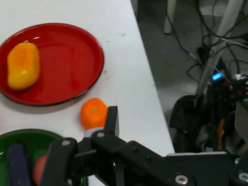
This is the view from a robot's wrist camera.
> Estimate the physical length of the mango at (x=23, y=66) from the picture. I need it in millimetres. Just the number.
106
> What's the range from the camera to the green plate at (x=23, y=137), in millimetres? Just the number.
493
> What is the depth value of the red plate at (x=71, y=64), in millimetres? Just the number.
634
